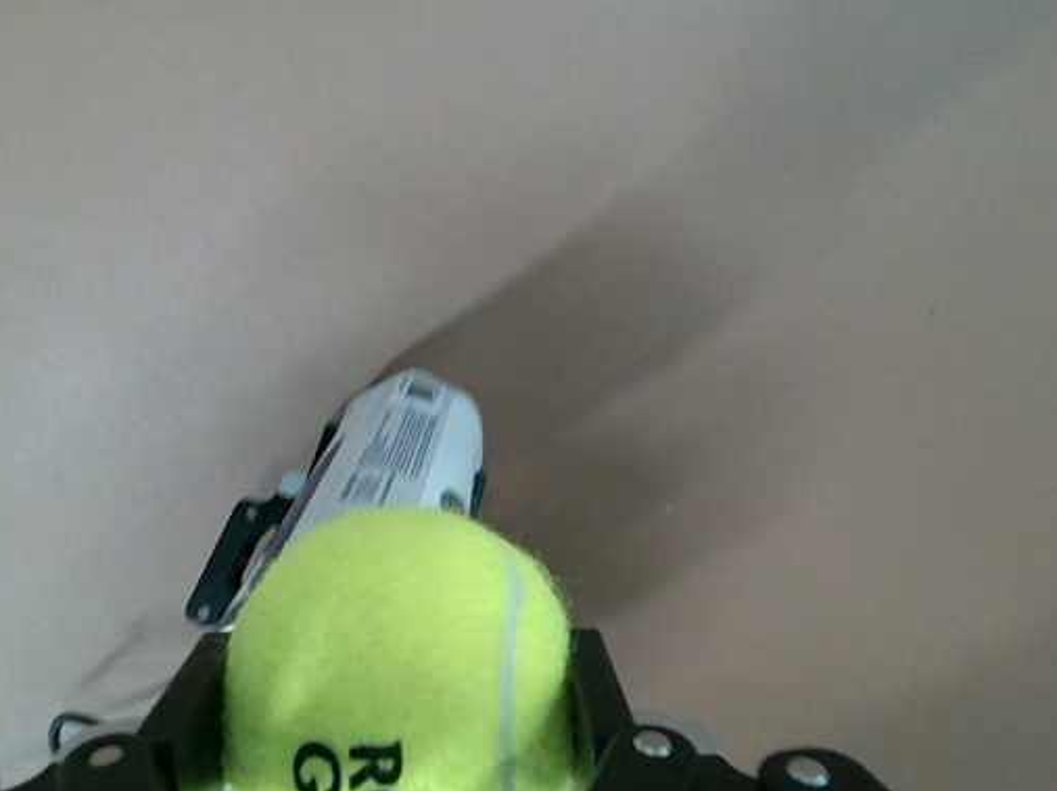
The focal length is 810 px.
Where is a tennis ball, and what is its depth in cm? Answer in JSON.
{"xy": [402, 666], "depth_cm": 12.3}
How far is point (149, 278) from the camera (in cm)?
40.0
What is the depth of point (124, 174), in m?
0.382
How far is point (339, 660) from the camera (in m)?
0.124
